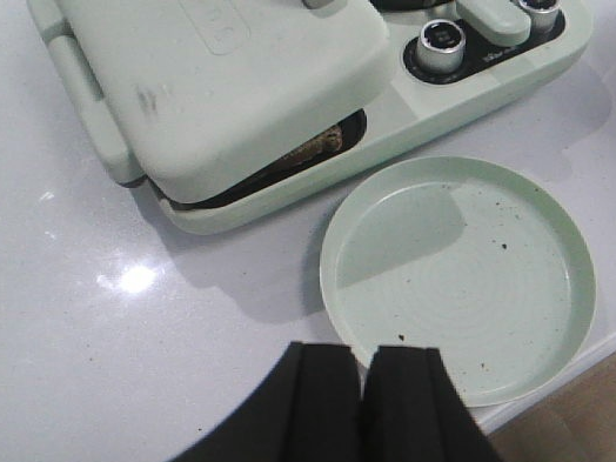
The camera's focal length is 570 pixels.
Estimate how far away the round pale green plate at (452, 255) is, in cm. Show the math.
Physical size ≈ 18.5 cm
Edge pixels: (329, 225), (589, 326)
Apparent size = √((589 − 329)² + (326 − 225)²) = 279 px
Depth = focal length × physical size / apparent size = 570 × 18.5 / 279 = 37.8 cm
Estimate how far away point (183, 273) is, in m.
0.402
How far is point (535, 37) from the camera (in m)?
0.428
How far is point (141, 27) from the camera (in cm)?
35.1
